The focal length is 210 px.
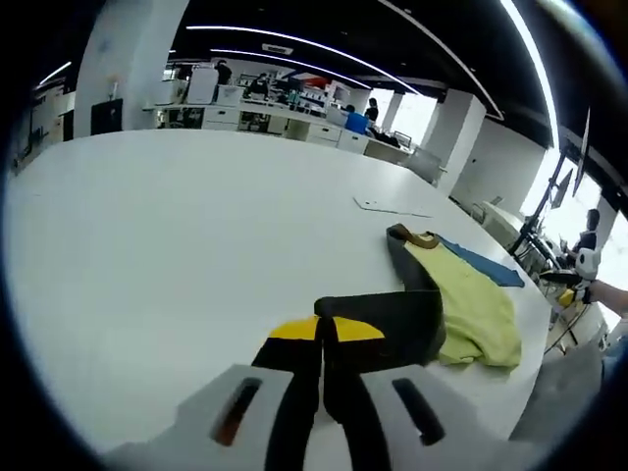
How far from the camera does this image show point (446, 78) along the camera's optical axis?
114.99 inches

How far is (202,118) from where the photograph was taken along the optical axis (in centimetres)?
159.2

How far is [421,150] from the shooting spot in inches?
108.22

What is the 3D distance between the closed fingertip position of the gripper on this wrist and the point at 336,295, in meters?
0.129

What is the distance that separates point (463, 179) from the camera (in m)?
4.207

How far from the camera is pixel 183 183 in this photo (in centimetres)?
34.6

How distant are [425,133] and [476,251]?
5.139 m

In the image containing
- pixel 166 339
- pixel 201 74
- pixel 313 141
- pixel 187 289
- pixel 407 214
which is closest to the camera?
pixel 166 339

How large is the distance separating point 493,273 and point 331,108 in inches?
118.07

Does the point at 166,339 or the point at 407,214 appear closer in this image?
the point at 166,339

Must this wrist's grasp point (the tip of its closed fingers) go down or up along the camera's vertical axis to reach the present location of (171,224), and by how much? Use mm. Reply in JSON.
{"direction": "up", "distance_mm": 61}

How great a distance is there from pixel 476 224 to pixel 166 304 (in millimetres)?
1083

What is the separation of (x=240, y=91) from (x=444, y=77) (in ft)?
13.640

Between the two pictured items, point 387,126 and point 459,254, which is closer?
point 459,254

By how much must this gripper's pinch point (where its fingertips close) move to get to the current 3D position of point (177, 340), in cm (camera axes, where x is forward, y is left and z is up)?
(1.1, 13.2, -5.0)

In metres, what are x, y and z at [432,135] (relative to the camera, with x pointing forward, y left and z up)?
(3.882, -2.472, 2.160)

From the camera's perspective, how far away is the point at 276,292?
0.225m

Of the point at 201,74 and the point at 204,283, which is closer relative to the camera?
the point at 204,283

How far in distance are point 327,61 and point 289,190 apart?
6.888 meters

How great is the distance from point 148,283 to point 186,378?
0.116m

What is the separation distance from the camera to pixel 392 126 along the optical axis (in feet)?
18.260

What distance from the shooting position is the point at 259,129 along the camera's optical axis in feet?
13.576

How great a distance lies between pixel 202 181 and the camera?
1.229 feet

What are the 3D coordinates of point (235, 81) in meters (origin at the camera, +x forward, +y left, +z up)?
(4.371, 2.517, 4.246)

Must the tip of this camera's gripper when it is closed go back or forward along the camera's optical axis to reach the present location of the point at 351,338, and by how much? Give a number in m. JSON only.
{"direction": "back", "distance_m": 0.038}

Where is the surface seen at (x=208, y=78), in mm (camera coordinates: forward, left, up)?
(1396, 1143, 1523)

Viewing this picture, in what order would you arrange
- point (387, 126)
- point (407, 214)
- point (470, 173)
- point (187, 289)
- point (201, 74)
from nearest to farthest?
1. point (187, 289)
2. point (407, 214)
3. point (201, 74)
4. point (470, 173)
5. point (387, 126)
